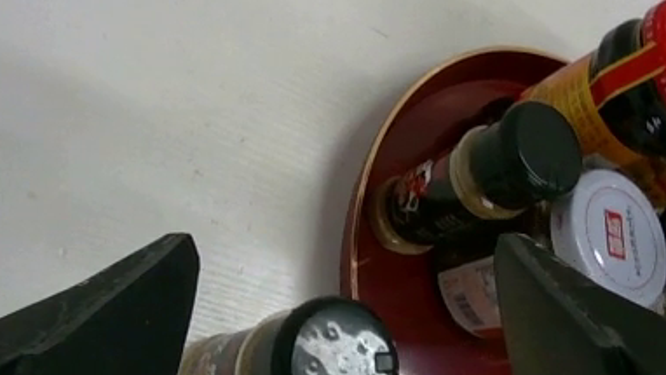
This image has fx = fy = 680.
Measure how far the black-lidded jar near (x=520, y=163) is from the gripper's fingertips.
4.9 in away.
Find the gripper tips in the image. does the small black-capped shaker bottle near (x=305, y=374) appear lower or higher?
The small black-capped shaker bottle near (x=305, y=374) is lower in the image.
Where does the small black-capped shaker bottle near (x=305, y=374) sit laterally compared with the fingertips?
It's 0.5 in left.
